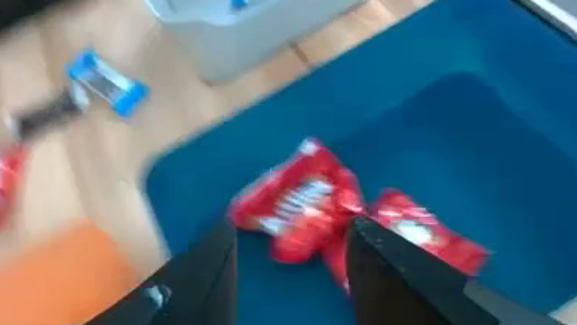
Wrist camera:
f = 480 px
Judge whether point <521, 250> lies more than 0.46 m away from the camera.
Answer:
No
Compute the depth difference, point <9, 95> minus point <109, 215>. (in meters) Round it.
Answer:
0.10
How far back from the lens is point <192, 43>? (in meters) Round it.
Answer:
0.37
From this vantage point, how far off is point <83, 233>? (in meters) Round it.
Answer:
0.29
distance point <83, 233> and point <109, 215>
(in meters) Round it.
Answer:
0.08
